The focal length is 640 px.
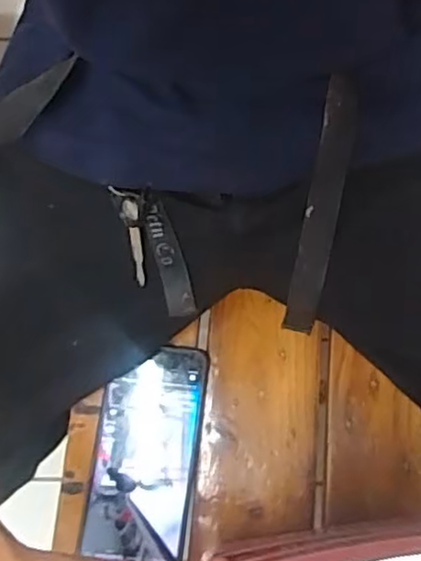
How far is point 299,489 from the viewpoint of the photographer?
52.0cm

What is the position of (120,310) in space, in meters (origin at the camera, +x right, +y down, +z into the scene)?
(-0.066, 0.021, 0.499)

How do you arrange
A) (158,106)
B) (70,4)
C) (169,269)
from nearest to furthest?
(70,4), (158,106), (169,269)

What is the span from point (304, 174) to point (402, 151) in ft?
0.239

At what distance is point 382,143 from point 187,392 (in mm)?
252

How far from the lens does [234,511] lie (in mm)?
529

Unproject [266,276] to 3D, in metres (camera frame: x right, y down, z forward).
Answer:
(0.043, -0.004, 0.478)

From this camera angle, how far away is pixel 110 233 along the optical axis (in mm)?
469

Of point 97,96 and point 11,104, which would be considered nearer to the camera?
point 97,96

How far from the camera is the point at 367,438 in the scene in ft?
1.714

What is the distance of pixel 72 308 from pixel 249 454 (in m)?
0.180

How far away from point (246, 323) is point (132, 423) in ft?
0.385

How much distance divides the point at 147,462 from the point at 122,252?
166 mm

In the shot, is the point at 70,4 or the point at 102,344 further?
the point at 102,344

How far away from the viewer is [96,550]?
1.682ft

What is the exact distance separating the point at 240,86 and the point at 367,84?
7.6 cm

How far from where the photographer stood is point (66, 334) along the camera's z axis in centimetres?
50.7

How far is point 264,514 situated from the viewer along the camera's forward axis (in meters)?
0.524

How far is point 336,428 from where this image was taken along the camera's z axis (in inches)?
20.69

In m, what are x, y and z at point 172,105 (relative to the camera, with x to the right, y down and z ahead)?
(-0.023, -0.107, 0.388)

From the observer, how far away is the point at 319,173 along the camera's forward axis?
16.27 inches

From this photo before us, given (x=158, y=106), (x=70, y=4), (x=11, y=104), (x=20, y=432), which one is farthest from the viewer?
(x=20, y=432)

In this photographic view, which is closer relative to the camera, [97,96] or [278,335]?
[97,96]
